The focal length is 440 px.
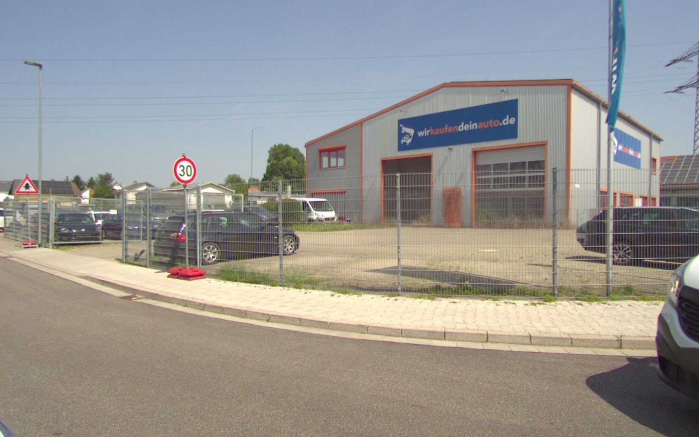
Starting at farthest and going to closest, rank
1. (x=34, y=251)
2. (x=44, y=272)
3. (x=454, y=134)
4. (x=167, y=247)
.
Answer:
(x=454, y=134)
(x=34, y=251)
(x=44, y=272)
(x=167, y=247)

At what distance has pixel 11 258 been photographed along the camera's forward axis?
15.9 meters

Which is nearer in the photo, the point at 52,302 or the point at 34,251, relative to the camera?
the point at 52,302

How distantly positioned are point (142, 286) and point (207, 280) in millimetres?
1283

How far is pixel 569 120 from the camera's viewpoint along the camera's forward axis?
21568 millimetres

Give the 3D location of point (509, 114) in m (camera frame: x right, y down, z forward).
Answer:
(8.61, -5.48, 23.69)

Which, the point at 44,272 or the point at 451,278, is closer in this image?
the point at 451,278

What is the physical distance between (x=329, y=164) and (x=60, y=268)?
74.8 feet

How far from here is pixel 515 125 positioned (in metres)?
23.4

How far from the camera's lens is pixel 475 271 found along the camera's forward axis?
33.1ft

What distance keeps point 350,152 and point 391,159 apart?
3929 millimetres

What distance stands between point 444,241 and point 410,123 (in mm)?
11362

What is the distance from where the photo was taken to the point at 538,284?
847cm

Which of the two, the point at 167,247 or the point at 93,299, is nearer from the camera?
the point at 93,299

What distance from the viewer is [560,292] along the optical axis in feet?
24.6

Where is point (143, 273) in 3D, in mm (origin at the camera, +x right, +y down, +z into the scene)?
(-5004, 1309, 10634)

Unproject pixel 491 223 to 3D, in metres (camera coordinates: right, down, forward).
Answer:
(2.30, 0.08, 7.16)

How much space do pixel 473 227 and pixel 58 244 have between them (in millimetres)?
18222

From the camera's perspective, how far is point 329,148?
33.5 m

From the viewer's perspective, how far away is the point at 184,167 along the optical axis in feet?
32.0

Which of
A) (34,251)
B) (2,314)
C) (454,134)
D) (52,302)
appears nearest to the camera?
(2,314)

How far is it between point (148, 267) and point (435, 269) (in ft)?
24.6

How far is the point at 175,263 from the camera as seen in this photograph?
38.6ft
